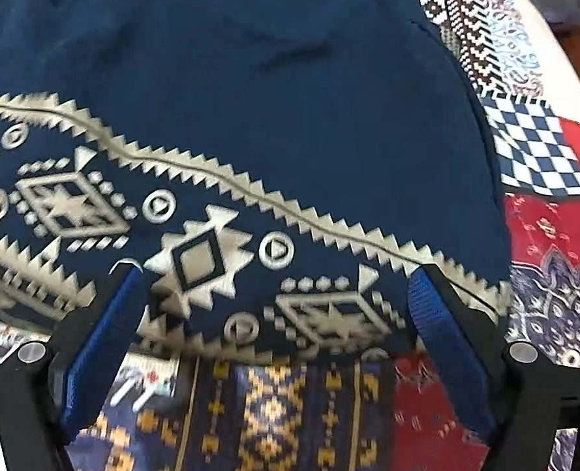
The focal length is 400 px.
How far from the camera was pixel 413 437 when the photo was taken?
15.9cm

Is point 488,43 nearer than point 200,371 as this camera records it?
No

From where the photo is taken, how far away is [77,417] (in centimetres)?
6.7

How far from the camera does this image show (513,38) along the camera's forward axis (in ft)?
0.924

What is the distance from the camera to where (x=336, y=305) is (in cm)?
13.6

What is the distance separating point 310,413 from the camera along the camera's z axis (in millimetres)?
164

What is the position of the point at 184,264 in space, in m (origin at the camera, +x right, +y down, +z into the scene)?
(-0.035, 0.010, 0.132)

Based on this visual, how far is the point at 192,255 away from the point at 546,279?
169mm

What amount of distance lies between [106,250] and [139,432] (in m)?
0.080

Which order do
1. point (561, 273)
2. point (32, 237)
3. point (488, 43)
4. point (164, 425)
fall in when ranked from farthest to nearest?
1. point (488, 43)
2. point (561, 273)
3. point (164, 425)
4. point (32, 237)

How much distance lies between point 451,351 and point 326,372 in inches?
3.70

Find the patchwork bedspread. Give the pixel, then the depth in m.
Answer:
(259, 453), 0.153 m

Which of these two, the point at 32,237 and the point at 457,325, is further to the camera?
the point at 32,237

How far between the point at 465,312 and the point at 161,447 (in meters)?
0.130

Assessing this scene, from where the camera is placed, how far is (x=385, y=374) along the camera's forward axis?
17.4 centimetres

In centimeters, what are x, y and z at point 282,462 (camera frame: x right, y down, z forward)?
(-0.2, 9.7, 15.2)

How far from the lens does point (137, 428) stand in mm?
148

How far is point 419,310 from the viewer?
110 millimetres

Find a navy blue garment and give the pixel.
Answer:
(220, 75)
